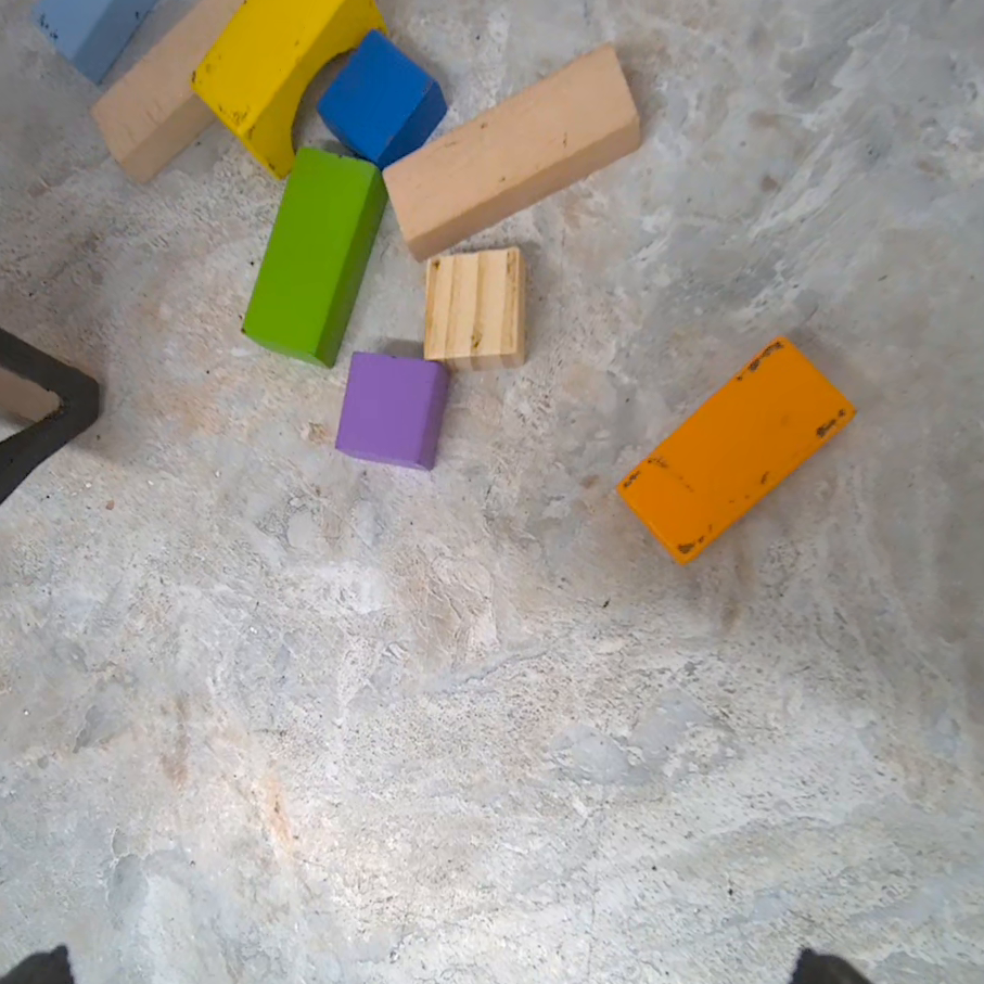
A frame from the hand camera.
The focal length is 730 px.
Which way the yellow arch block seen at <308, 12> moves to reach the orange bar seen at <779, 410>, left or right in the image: right.
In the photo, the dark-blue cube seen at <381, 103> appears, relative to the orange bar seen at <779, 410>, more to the left.
